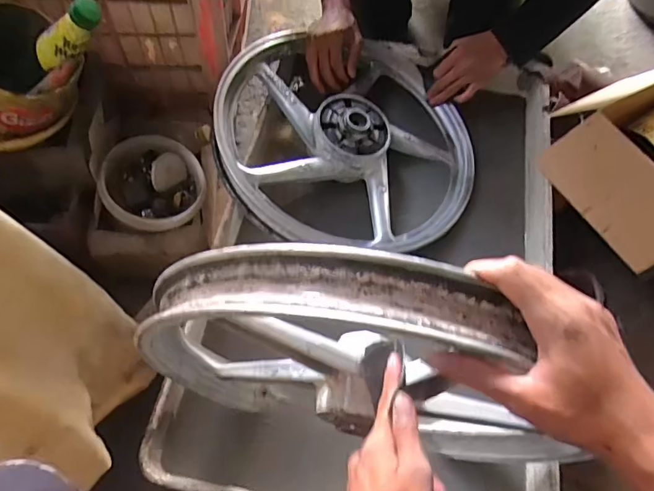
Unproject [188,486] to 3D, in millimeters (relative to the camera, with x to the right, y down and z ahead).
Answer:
(-158, 276, 559)

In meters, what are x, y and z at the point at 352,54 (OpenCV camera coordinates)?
(0.043, -0.329, 0.844)

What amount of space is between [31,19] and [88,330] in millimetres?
403

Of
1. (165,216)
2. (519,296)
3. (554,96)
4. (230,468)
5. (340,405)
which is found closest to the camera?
(519,296)

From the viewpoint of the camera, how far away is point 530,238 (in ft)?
2.490

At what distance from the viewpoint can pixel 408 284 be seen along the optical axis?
315mm

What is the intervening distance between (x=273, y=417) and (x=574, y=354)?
453 millimetres

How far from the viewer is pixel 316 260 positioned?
0.327 meters

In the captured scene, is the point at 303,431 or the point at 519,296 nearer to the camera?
the point at 519,296

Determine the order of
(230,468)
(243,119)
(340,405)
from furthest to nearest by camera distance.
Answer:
(243,119)
(230,468)
(340,405)

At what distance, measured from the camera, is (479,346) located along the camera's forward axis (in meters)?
0.294

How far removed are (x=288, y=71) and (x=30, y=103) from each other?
45.2cm

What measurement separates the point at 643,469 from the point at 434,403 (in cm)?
24.1

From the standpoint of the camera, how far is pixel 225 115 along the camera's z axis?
76.0 centimetres

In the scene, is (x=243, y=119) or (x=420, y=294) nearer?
(x=420, y=294)

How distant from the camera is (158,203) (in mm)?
722

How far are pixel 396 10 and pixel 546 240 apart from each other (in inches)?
23.32

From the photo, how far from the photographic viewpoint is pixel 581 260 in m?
0.829

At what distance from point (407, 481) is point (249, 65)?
695mm

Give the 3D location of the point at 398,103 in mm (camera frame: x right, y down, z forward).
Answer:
(138, -273, 944)

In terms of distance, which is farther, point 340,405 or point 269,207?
point 269,207

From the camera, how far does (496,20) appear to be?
873 mm

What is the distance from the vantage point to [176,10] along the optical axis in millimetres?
741
